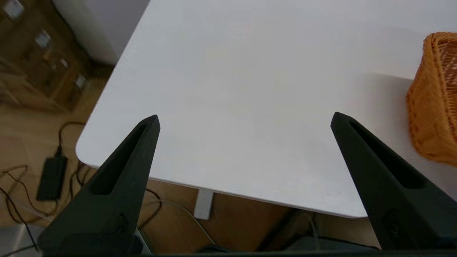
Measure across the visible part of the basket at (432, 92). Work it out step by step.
Real span ≈ 17.5 cm
Edges: (431, 34), (431, 159)
Span in the image = 159 - 34 = 125 px
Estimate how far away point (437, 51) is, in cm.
30.3
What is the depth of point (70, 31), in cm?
100.2
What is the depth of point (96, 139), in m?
0.33
